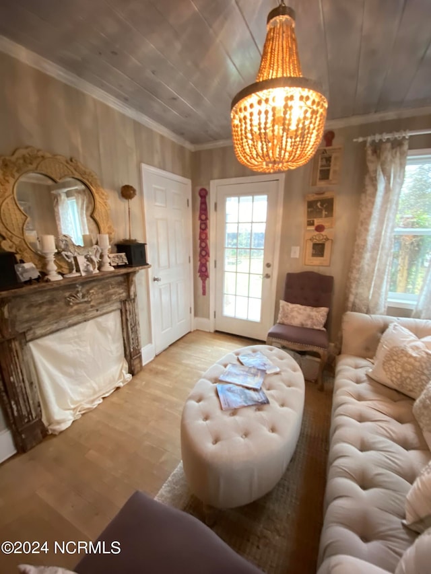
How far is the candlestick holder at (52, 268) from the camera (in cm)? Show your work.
Edges: (51, 251), (54, 281)
Real size ~ 19.8 cm
Size in the image = sqrt((54 - 51)**2 + (281 - 251)**2) = 30 px
Focal length ~ 240 px
Depth = focal length * real size / size in the image = 240 * 19.8 / 30 = 158.4 cm
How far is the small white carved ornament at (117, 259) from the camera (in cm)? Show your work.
Edges: (109, 259), (127, 259)
Real size ~ 15.9 cm
Size in the image = 127 - 109 = 18 px
Depth = focal length * real size / size in the image = 240 * 15.9 / 18 = 212.0 cm
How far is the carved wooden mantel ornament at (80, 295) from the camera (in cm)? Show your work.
Edges: (66, 297), (91, 297)
Real size ~ 19.8 cm
Size in the image = 91 - 66 = 25 px
Depth = focal length * real size / size in the image = 240 * 19.8 / 25 = 190.1 cm
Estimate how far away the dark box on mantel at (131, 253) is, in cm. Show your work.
Edges: (116, 251), (146, 251)
Real size ~ 27.5 cm
Size in the image = 146 - 116 = 30 px
Depth = focal length * real size / size in the image = 240 * 27.5 / 30 = 220.0 cm
